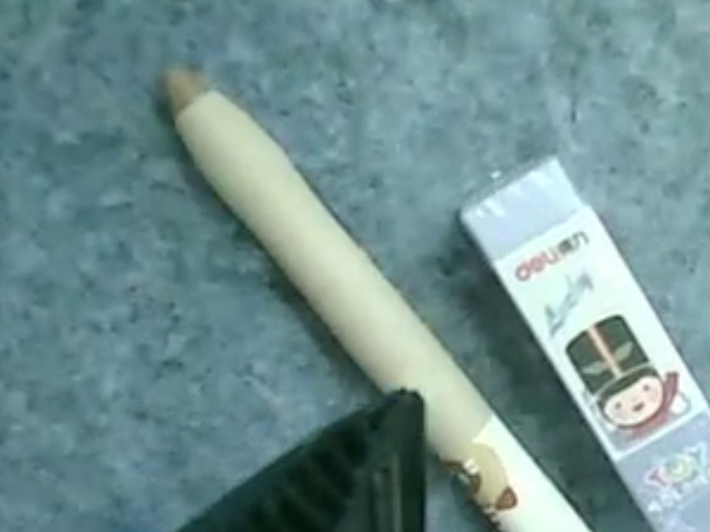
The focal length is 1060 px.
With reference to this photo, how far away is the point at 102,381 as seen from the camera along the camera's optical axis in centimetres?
16.4

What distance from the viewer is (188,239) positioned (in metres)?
0.160

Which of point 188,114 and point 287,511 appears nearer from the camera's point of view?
point 287,511

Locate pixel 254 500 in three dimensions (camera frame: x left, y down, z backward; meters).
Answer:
(0.010, 0.023, -0.107)

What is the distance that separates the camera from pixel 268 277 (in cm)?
16.0

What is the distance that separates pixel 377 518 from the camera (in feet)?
0.376

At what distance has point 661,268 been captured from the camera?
159mm

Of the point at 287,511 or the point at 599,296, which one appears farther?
the point at 599,296

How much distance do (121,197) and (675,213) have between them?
82 mm

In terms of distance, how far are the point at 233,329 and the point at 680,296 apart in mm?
68

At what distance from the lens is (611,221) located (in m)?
0.157

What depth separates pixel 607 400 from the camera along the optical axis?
0.148m

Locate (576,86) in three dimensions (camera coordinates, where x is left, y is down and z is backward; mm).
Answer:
(-33, -27, -155)

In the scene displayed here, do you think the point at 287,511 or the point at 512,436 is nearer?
the point at 287,511

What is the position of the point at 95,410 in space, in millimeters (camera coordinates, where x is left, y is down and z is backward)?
(37, 21, -164)

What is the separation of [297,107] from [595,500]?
0.076 meters

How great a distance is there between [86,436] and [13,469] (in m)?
0.011

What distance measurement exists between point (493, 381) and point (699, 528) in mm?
37

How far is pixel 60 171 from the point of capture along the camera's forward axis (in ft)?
0.520

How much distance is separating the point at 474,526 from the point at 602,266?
0.048m

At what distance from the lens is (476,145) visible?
0.157m
